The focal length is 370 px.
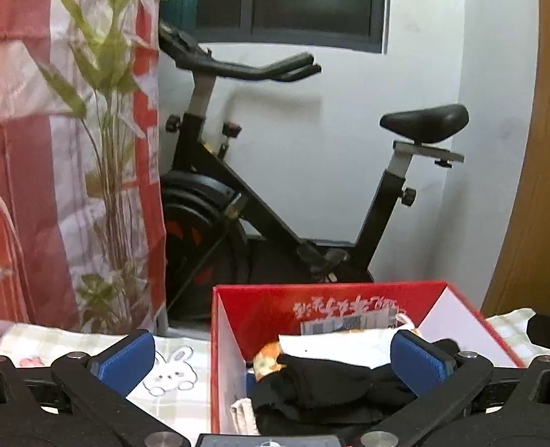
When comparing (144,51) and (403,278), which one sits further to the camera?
(403,278)

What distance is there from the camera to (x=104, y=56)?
0.625 meters

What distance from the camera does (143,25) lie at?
0.727m

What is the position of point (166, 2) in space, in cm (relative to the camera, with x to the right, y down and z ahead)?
(-43.4, -90.3, 124.2)

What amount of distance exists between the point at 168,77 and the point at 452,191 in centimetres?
100.7

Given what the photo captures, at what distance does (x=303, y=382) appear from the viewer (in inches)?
10.53

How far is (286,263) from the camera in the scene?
1103mm

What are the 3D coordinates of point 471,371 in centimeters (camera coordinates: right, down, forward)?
(5.2, 3.8, 8.1)

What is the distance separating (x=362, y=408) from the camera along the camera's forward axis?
0.270 m

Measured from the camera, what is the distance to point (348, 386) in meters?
0.275

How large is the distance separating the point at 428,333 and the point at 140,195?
2.353 feet

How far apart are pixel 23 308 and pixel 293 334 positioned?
0.452 m

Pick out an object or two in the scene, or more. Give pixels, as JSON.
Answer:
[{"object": "red box", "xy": [229, 356]}]

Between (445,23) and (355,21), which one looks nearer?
(445,23)

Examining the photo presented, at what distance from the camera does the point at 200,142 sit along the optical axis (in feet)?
3.326

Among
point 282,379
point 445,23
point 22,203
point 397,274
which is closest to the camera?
point 282,379

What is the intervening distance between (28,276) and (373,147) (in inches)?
43.17

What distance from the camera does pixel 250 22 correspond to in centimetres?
124.6
